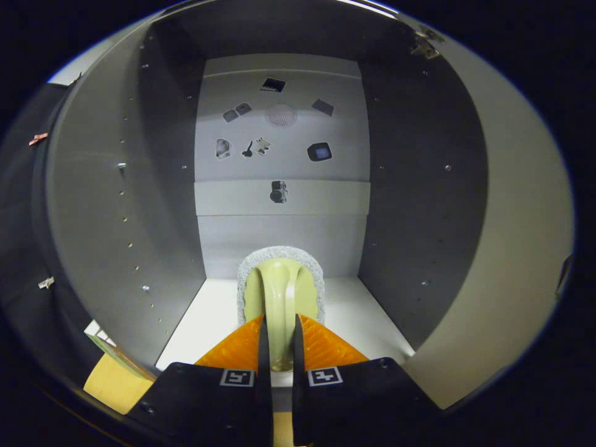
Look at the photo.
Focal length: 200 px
- Could you estimate how far the open grey cabinet seen at (426, 205) is from the camera? Give it in centimeters. Answer in a sentence.
- It's about 22.7 cm away.
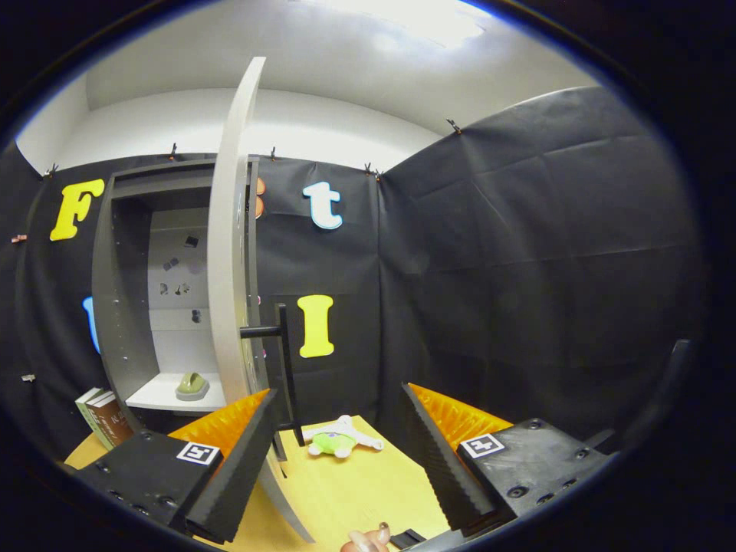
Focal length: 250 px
- Could you estimate how far the point at (540, 271) is from the camera? Give it in centimeters. Answer in a sentence.
- It's about 63.0 cm away.
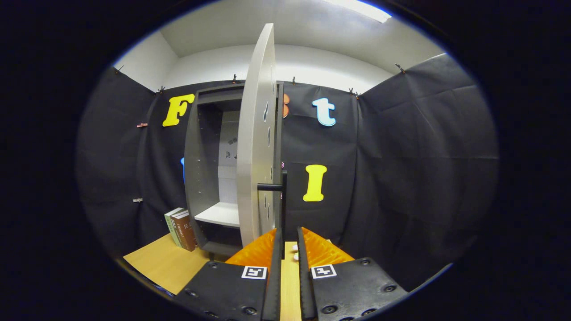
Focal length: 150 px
- Could you estimate how far the white shelf seen at (218, 214) is from the camera? Give it in centimeters. Answer in a sentence.
- It's about 56.9 cm away.
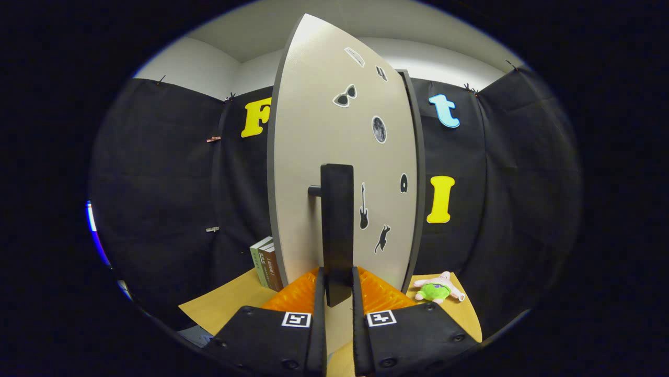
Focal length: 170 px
- Could you estimate how far the point at (235, 257) is from the camera? Give it in centimeters. Answer in a sentence.
- It's about 97.5 cm away.
